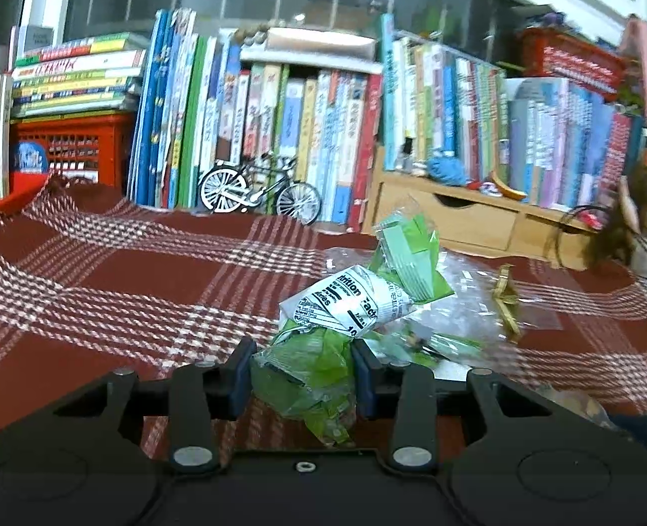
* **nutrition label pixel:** <347, 299>
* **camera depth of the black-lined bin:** not found
